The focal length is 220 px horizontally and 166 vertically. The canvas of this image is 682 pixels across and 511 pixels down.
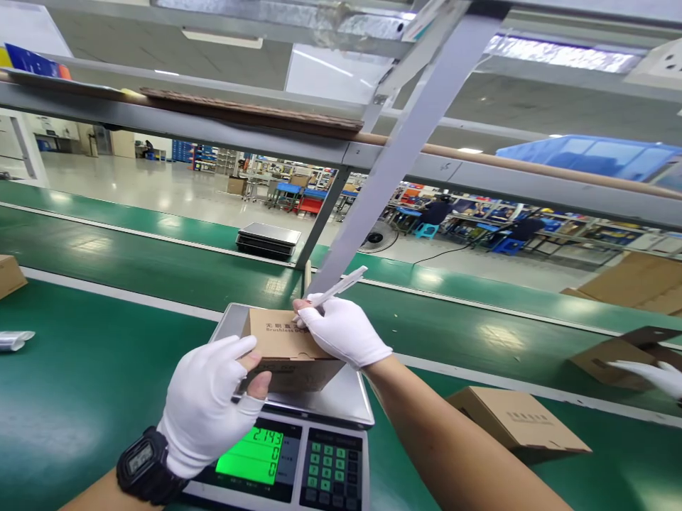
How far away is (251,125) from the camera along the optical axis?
313mm

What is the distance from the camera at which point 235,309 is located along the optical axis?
41.8cm

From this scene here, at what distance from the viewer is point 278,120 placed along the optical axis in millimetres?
316

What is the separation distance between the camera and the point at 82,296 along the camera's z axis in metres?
0.397

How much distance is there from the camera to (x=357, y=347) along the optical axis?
256mm

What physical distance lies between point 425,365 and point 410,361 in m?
0.034

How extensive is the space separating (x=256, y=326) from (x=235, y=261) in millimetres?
605

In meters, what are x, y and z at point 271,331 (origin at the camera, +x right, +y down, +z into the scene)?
(-0.090, 0.134, 0.280)

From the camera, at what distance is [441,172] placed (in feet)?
1.323

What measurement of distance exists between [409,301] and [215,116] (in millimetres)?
990

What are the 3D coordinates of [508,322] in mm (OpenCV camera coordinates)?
(600, 343, 1116)

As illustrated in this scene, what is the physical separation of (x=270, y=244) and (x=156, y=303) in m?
0.535

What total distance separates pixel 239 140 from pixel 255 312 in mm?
356

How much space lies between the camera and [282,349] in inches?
10.18

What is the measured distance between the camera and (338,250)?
1.364 feet

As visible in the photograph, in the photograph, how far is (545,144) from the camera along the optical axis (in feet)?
1.626

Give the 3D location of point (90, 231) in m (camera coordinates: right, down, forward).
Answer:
(-1.076, -0.144, 0.683)
